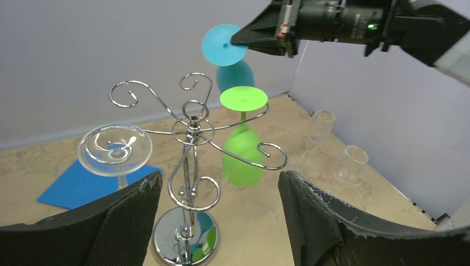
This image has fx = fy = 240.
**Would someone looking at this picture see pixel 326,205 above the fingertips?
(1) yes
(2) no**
2

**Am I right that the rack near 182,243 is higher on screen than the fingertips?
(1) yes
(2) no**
2

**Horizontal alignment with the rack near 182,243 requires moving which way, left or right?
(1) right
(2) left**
2

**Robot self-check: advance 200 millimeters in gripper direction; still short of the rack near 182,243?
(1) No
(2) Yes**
1

